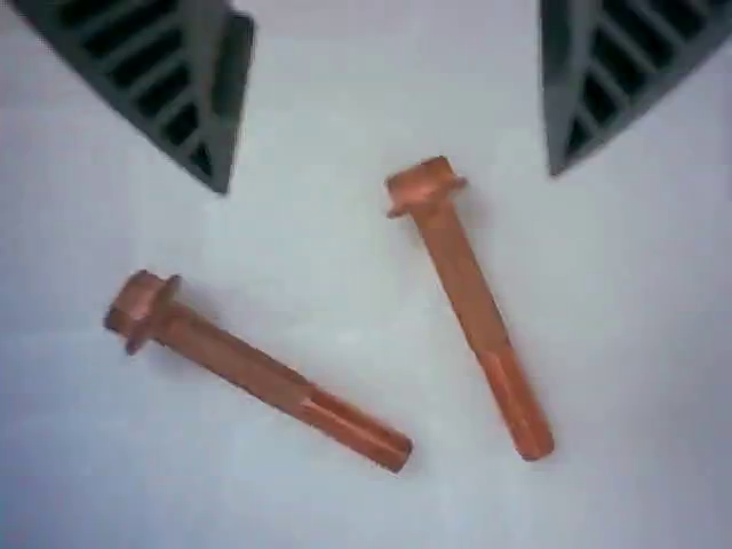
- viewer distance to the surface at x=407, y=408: 26 cm
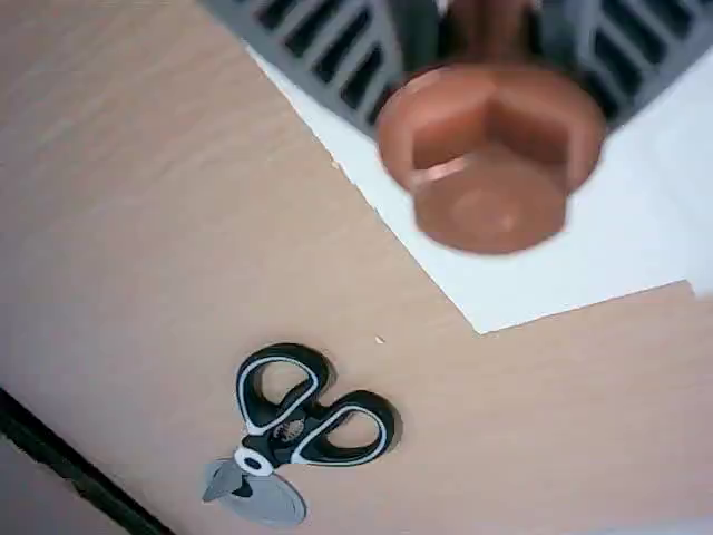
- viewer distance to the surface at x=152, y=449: 27 cm
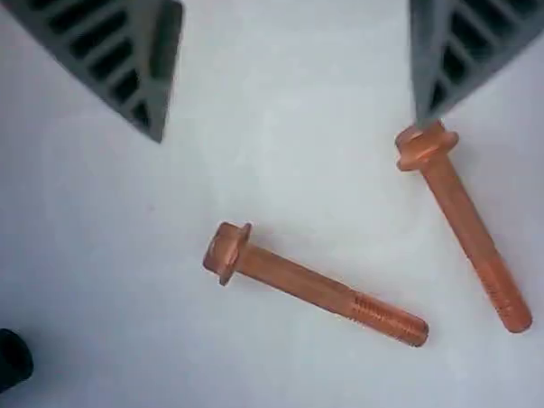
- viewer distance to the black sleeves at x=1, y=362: 24 cm
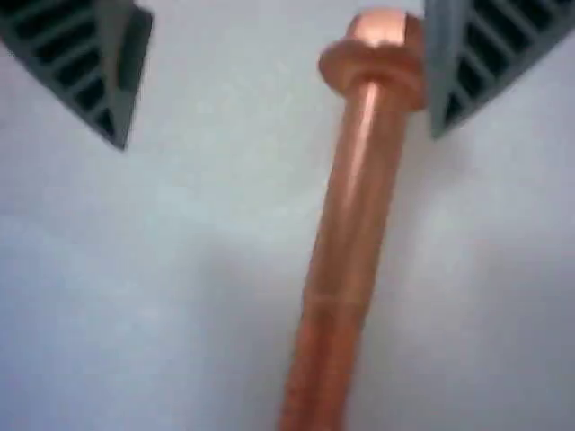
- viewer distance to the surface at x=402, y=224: 14 cm
